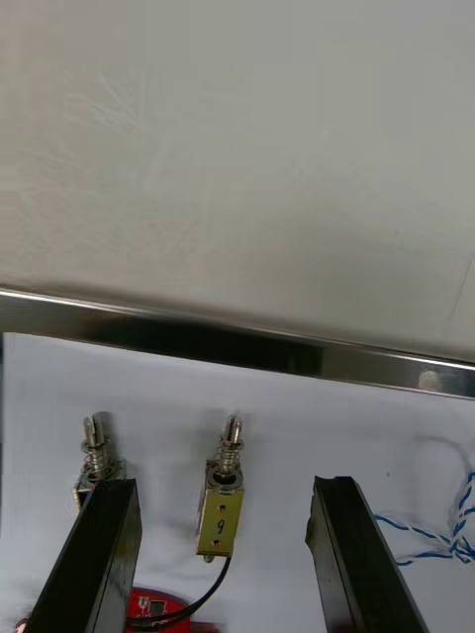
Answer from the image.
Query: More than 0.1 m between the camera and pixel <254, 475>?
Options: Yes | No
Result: Yes
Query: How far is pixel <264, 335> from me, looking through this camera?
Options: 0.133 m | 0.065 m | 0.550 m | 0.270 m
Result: 0.133 m
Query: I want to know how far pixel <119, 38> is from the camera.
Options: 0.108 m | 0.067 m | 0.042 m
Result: 0.108 m
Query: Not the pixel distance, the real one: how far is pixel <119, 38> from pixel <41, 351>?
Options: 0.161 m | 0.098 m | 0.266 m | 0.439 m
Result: 0.098 m
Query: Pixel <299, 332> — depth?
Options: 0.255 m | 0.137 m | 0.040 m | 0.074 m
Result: 0.137 m
